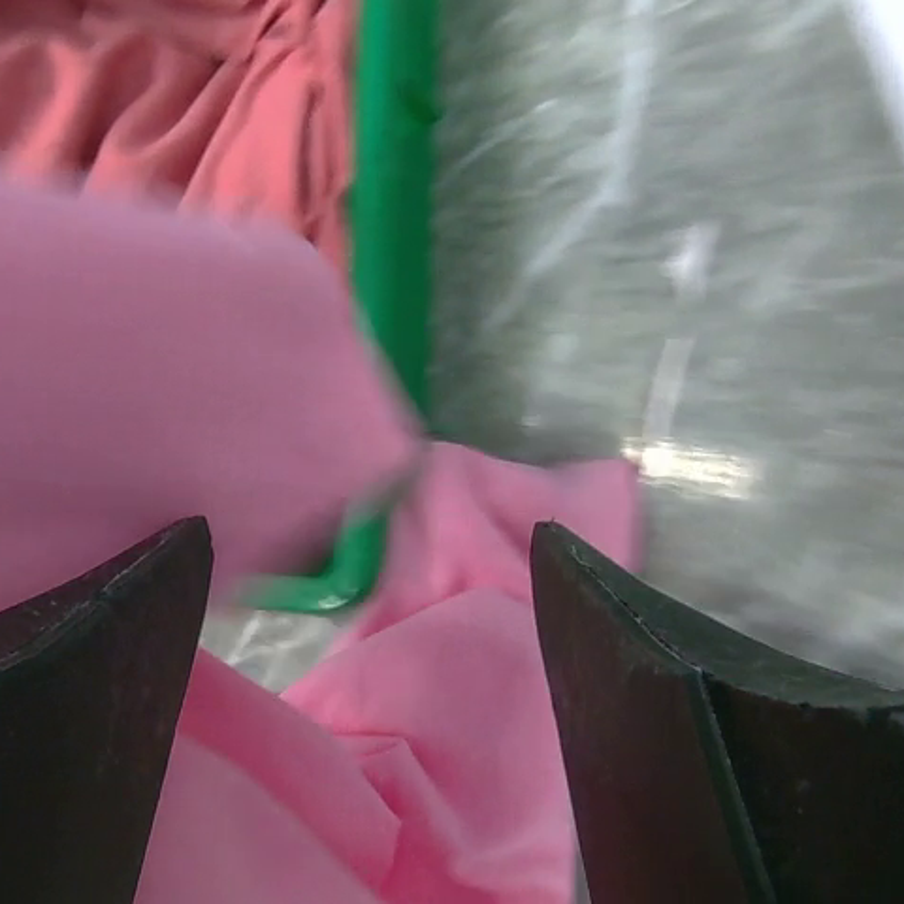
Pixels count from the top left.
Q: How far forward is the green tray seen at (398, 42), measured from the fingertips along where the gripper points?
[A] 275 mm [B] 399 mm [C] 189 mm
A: [C]
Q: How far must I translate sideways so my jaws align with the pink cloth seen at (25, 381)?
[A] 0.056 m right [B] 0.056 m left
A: [B]
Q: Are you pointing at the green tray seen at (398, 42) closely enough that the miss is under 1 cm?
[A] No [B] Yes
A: [A]
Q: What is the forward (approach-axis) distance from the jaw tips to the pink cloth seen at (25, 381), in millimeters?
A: 6 mm.
